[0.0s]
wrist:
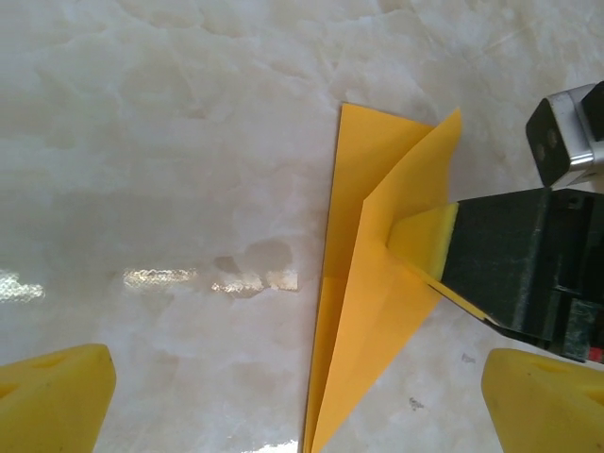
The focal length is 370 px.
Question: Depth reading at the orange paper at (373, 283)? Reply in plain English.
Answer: It's roughly 20.9 cm from the lens.

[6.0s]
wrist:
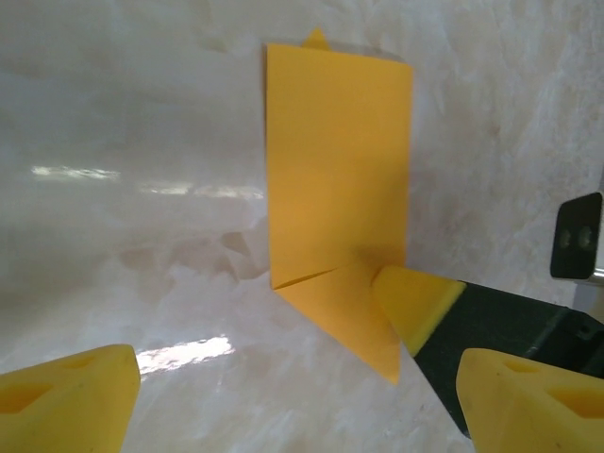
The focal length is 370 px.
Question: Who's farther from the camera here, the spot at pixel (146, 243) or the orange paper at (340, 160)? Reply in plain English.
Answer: I'd go with the orange paper at (340, 160).

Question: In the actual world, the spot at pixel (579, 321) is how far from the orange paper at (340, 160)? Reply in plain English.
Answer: I'd say 10.9 cm.

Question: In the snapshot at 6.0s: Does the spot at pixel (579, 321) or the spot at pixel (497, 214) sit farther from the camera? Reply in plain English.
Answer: The more distant is the spot at pixel (497, 214).

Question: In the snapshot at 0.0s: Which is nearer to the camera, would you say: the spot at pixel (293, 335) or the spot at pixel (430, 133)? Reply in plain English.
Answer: It's the spot at pixel (293, 335).

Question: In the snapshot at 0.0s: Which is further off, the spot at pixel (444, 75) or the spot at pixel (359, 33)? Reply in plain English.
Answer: The spot at pixel (444, 75) sits farther back.

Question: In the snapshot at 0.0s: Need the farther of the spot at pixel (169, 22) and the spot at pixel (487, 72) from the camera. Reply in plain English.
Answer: The spot at pixel (487, 72) is farther.

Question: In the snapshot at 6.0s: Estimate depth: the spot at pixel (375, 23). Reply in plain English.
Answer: About 17.1 cm.

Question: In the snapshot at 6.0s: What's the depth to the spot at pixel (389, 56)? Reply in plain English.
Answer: 18.2 cm.

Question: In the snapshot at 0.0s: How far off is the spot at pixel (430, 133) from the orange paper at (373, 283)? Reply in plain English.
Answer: 10.8 cm

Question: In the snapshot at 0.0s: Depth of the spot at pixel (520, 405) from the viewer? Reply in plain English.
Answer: 7.9 cm from the camera.

